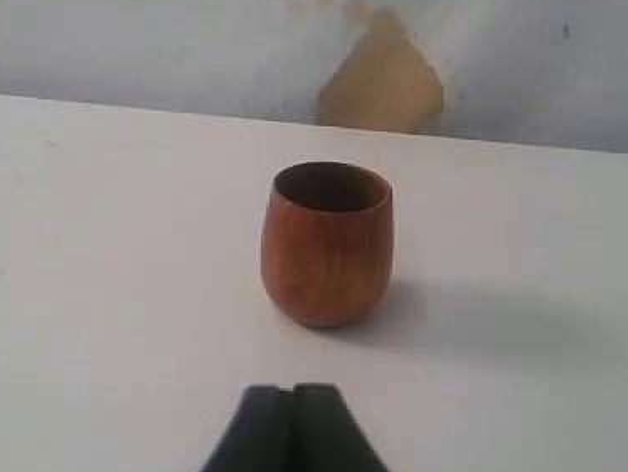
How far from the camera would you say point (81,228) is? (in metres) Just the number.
0.541
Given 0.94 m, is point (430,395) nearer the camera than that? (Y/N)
Y
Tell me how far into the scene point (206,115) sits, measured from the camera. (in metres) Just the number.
0.767
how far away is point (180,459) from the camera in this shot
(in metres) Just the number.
0.367
